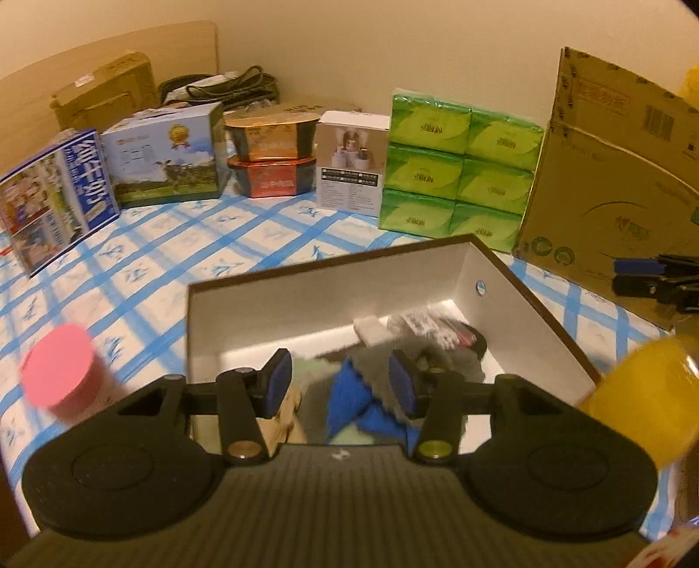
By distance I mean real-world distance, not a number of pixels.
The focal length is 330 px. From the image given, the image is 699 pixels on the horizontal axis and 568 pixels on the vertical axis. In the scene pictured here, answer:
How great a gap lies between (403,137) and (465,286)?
26.2 centimetres

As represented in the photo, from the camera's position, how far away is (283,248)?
542mm

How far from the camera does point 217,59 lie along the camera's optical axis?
1.35 meters

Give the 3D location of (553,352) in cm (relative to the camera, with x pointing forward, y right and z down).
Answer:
(27.8, 21.9, 7.8)

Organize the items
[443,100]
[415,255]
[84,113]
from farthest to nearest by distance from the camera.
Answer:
1. [84,113]
2. [443,100]
3. [415,255]

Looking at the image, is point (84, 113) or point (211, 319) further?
point (84, 113)

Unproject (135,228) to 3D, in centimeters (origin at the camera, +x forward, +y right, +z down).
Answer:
(58.7, -43.4, -10.2)

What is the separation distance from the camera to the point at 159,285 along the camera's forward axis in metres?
0.46

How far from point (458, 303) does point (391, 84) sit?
3.056ft

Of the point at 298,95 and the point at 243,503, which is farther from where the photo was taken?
the point at 298,95

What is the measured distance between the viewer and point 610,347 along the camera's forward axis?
0.38 metres

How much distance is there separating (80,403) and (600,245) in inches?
28.33

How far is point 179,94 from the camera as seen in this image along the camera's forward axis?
102.8 centimetres

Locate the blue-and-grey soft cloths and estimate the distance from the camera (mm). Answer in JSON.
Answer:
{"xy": [362, 402], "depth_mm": 279}

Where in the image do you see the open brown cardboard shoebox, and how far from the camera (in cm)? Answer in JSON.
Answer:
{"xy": [306, 302], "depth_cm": 36.2}

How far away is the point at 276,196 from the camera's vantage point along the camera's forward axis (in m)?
0.69

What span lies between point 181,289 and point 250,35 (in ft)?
4.48

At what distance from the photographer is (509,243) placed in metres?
0.55

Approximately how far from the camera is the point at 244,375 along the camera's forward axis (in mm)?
100
